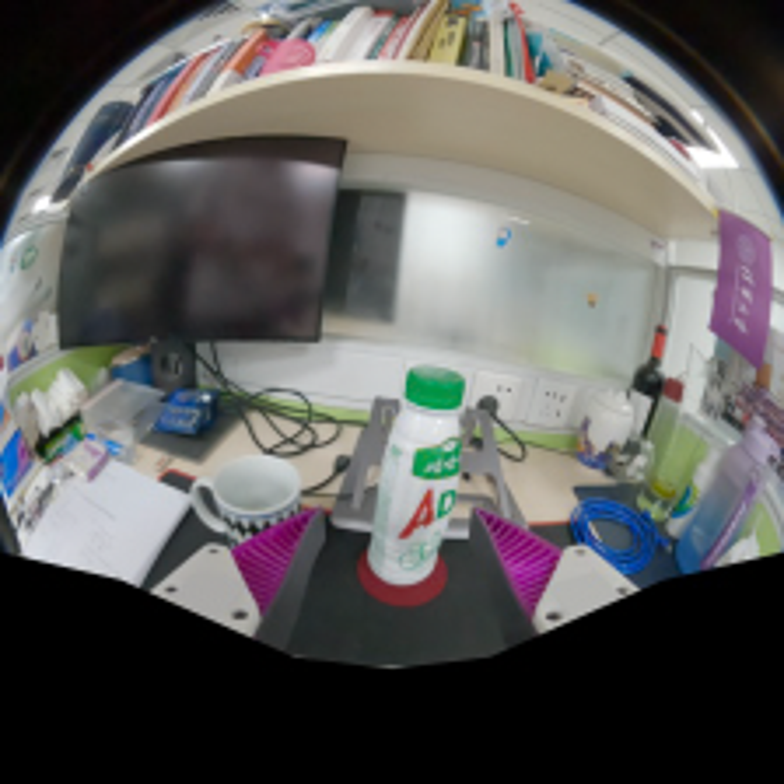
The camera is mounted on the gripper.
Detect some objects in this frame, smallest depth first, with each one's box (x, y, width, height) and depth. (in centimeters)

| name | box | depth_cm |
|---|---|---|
| white bottle | [368, 368, 98, 216] | 17.8 |
| red round coaster | [357, 550, 91, 56] | 23.9 |
| white mug | [189, 455, 112, 91] | 26.1 |
| dark wine bottle | [630, 326, 38, 108] | 42.3 |

